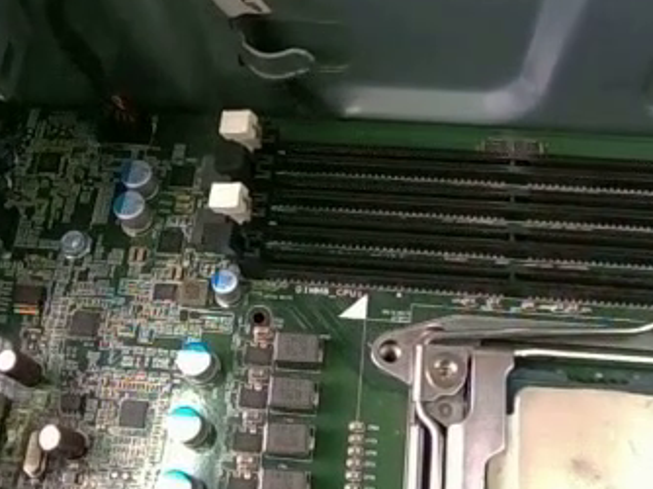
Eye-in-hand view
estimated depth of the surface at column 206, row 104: 20.9 cm
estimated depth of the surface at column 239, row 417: 17.8 cm
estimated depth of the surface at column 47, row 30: 17.9 cm
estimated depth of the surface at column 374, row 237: 19.2 cm
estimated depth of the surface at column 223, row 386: 18.2 cm
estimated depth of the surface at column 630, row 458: 16.3 cm
